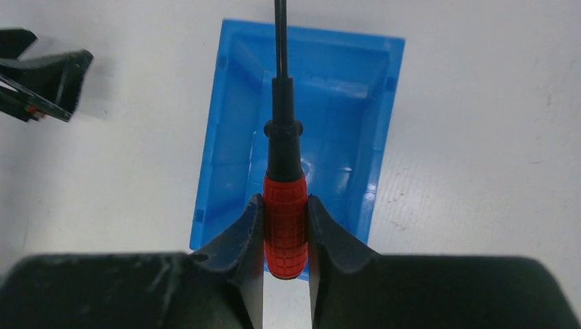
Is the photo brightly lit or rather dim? rather dim
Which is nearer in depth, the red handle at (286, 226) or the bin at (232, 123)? The red handle.
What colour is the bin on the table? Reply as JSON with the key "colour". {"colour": "blue"}
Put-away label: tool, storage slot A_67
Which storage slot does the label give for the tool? The label gives storage slot A_67 for the tool.
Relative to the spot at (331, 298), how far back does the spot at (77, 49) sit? About 0.332m.
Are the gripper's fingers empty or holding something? holding something
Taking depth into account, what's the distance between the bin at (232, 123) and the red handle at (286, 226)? About 0.186m.
